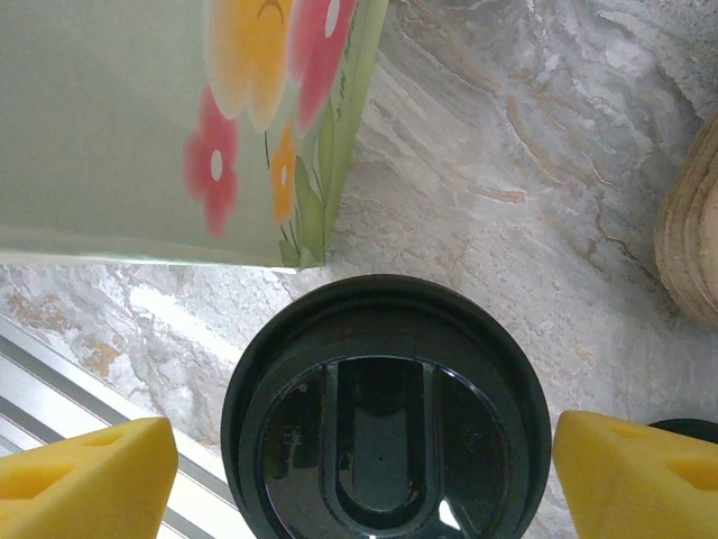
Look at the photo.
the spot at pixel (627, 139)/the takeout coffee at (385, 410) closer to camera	The takeout coffee at (385, 410)
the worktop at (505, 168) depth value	222 millimetres
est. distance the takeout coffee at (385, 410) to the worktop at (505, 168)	161 millimetres
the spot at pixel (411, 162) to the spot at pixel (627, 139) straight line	109 millimetres
